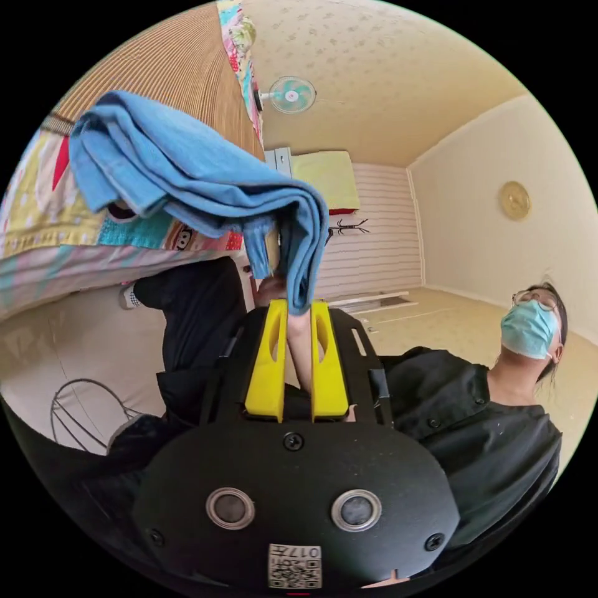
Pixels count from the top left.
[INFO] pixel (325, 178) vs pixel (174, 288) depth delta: 5.5 ft
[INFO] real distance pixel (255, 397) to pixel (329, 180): 8.8 ft
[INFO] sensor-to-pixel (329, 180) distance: 6.7 ft
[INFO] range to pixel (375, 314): 6.4 ft
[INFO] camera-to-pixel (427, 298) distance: 7.0 ft
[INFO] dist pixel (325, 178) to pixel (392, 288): 6.7 ft
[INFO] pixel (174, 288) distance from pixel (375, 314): 6.5 ft
